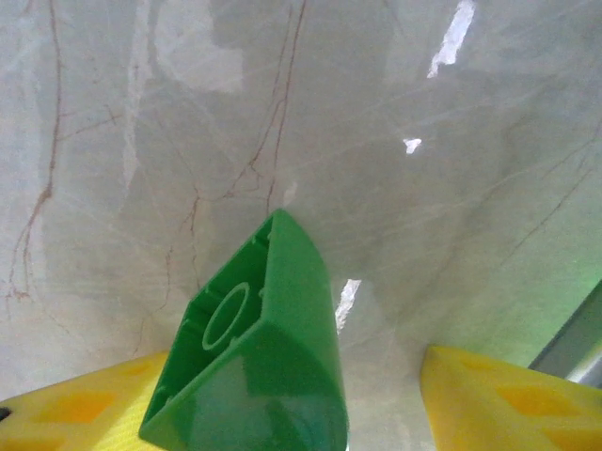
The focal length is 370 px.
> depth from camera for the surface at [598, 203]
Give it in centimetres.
6.8 centimetres.
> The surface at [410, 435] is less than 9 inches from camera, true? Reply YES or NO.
YES.
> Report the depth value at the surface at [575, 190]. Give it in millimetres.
67 millimetres.
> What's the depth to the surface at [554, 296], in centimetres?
7.9 centimetres.
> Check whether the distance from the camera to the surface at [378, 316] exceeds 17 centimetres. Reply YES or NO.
NO.
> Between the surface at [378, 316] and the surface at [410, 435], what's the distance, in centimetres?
4.6 centimetres.
